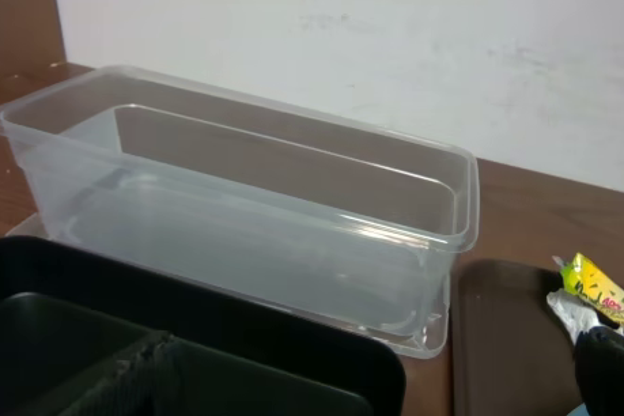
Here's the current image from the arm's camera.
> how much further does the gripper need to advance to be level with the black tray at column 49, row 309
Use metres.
0.15 metres.
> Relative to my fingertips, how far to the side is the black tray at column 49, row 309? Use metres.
0.21 metres left.
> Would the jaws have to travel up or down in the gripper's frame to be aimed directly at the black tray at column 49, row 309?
Down.
